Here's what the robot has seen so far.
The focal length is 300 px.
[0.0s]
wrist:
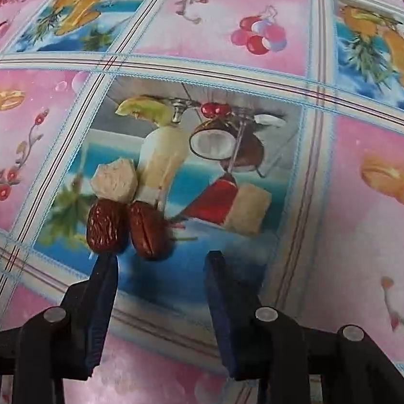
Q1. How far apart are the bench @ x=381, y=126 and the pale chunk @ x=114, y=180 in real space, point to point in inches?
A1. 6.3

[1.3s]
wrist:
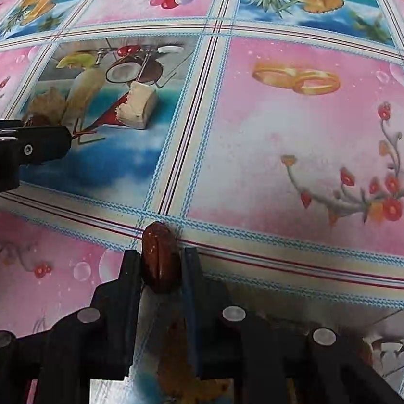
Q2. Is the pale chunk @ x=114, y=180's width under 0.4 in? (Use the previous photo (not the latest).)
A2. nope

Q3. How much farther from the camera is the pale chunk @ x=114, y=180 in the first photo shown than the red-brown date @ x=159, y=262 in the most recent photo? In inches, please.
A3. 1.3

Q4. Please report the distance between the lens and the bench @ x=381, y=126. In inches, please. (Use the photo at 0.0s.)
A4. 5.5

